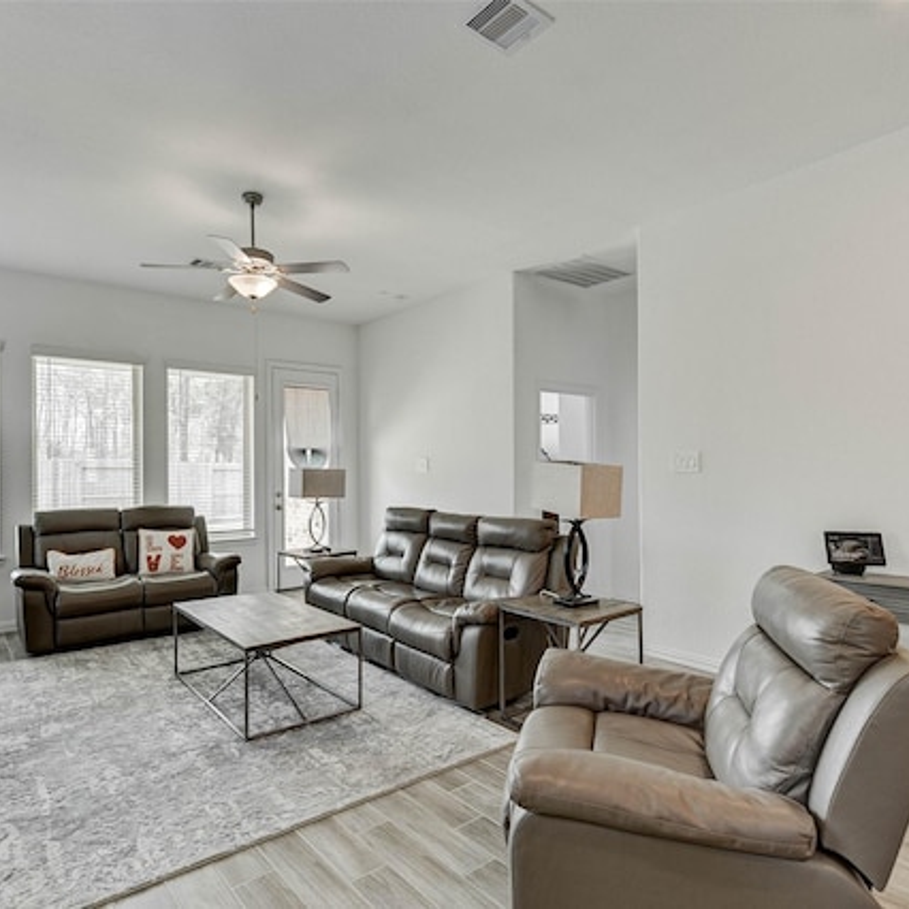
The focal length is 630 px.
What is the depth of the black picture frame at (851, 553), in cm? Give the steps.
Edges: (825, 552), (885, 552)
Actual size ≈ 31.1 cm
Apparent size = 885 - 825 = 60 px
Distance from the camera = focal length × actual size / apparent size = 630 × 31.1 / 60 = 326.6 cm
